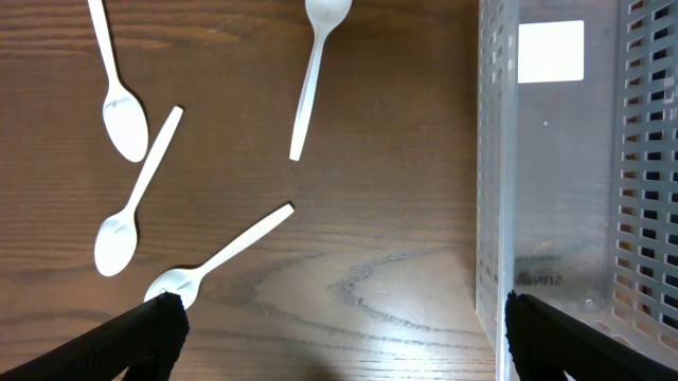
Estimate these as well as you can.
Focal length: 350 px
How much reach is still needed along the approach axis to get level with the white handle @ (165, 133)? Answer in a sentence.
That'd be 21.7 cm.
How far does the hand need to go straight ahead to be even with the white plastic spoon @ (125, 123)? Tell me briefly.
About 22.2 cm.
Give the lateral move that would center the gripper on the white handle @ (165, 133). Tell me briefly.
Roughly 15.2 cm to the left for the white handle @ (165, 133).
